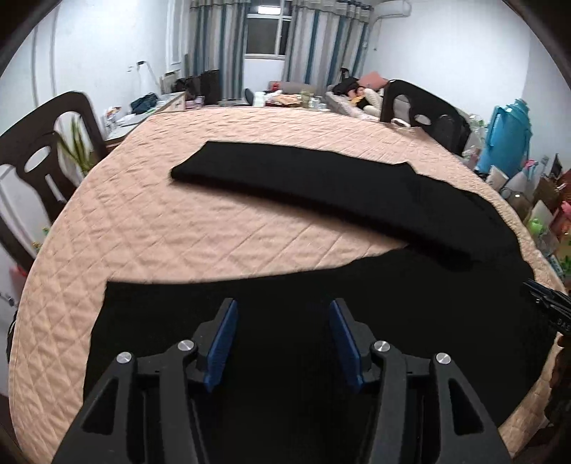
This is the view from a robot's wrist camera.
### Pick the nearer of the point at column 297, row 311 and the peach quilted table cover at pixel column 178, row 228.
The point at column 297, row 311.

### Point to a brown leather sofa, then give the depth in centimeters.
I don't see a brown leather sofa.

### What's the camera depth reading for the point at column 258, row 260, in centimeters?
18.0 cm.

